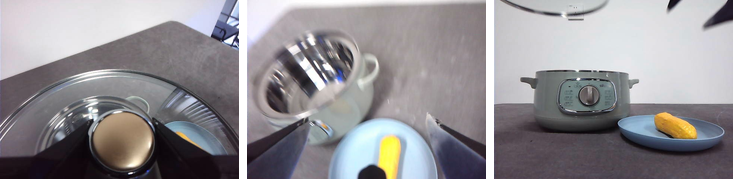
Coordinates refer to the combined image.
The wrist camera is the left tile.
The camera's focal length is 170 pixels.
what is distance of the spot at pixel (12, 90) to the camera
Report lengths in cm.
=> 61 cm.
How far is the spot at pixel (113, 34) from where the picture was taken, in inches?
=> 33 in.
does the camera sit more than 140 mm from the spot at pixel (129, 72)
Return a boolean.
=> True
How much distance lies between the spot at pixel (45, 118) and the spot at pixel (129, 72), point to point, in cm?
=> 11 cm.
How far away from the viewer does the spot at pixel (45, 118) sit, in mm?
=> 182 mm.
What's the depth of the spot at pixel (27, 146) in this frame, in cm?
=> 17 cm.
